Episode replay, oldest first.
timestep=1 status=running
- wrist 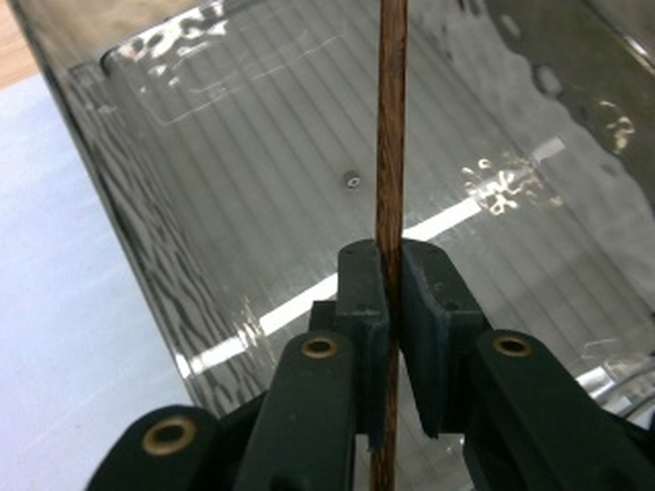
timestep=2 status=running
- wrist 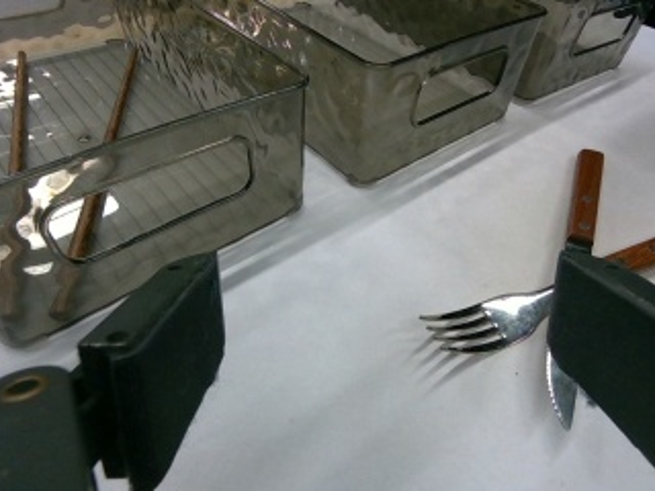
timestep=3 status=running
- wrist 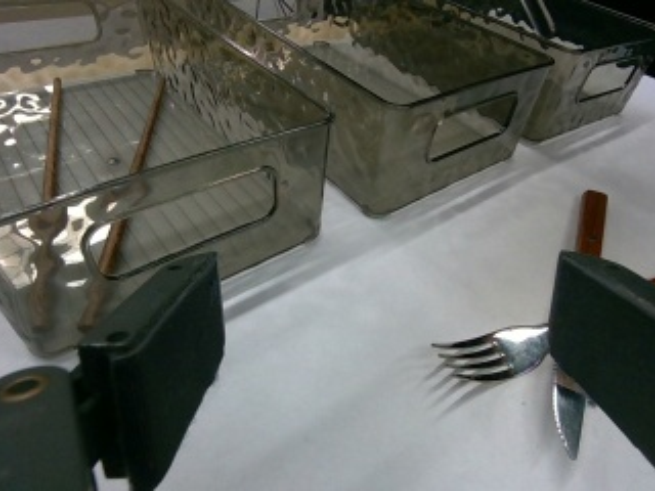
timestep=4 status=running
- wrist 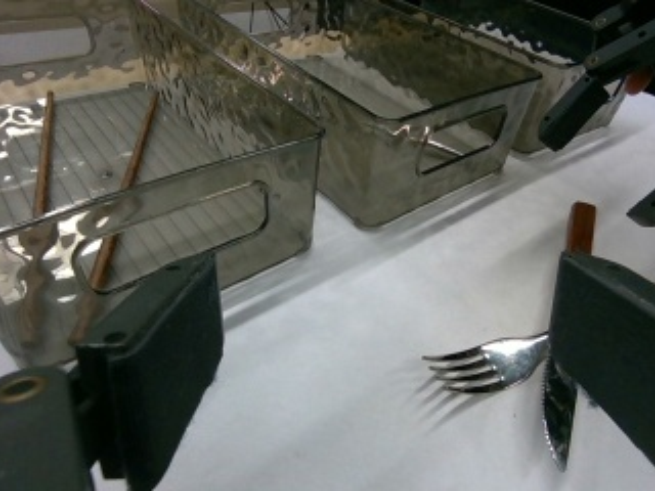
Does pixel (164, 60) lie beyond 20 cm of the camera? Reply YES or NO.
YES.
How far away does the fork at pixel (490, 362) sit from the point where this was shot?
Somewhere near 21.0 cm.
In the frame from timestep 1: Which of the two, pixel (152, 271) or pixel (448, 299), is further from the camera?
The more distant is pixel (152, 271).
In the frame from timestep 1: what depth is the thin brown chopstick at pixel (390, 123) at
It's 8.4 cm away.
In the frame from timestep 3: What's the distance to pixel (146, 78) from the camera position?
Approximately 38.6 cm.
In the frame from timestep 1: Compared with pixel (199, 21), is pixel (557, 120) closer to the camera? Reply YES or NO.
YES.
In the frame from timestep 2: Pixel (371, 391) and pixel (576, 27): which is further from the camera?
The farther one is pixel (576, 27).
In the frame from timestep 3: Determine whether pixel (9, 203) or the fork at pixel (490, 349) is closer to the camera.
The fork at pixel (490, 349) is in front.
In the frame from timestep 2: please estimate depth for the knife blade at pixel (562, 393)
Estimated at 16.4 cm.
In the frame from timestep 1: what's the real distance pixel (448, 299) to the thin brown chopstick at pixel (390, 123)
Looks like 3.5 cm.
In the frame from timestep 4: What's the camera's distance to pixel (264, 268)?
Roughly 24.4 cm.
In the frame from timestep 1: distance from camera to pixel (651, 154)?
Approximately 13.5 cm.
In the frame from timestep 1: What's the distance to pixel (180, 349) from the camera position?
Estimated at 11.3 cm.
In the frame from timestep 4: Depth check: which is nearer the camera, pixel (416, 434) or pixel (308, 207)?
It's pixel (416, 434).
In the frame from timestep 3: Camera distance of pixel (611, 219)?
Somewhere near 29.4 cm.
